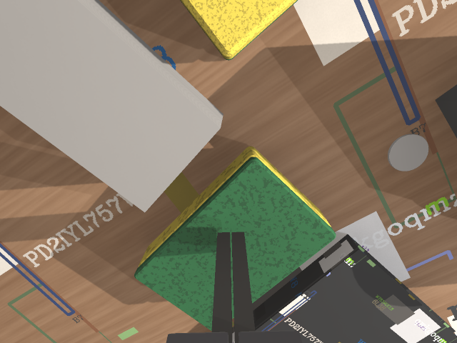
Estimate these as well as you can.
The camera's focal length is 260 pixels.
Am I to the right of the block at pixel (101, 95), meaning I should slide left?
Yes
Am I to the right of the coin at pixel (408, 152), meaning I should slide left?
No
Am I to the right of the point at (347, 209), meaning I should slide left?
No
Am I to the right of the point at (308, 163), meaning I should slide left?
No
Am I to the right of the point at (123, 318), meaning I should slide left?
Yes
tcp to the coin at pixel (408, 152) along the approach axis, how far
I'd say 29 mm.
